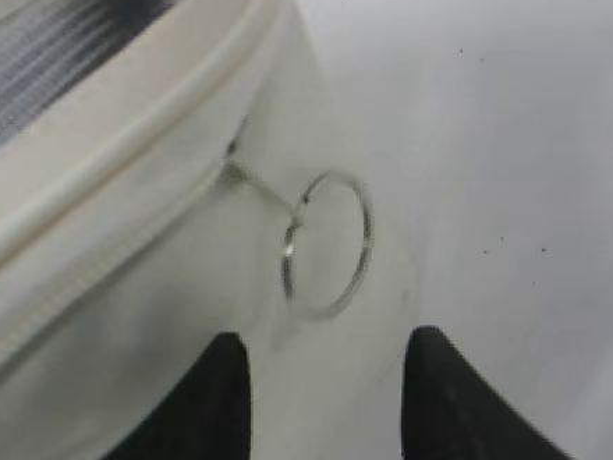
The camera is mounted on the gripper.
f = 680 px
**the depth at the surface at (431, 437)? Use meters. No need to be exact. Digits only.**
0.10

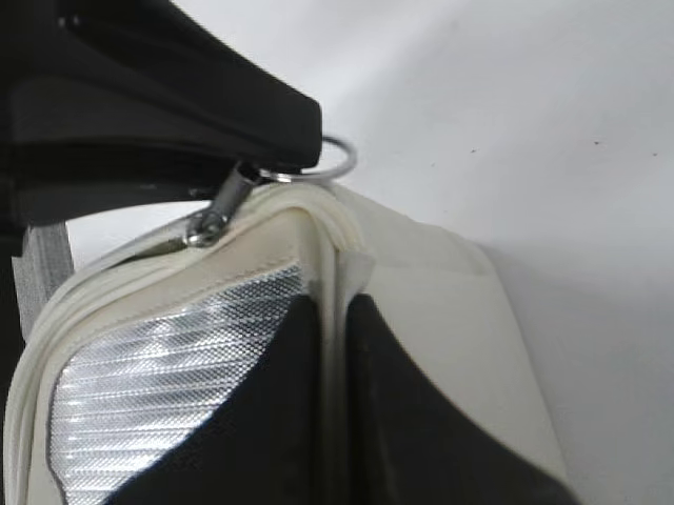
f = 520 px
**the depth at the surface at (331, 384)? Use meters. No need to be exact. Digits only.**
0.10

